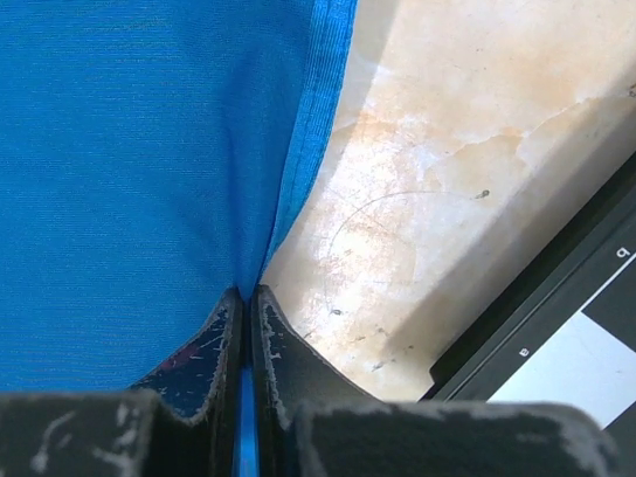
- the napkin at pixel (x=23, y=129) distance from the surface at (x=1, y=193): 0.019 meters
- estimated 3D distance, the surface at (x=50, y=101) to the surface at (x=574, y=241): 0.142 meters
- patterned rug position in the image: no patterned rug in view
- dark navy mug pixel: dark navy mug not visible
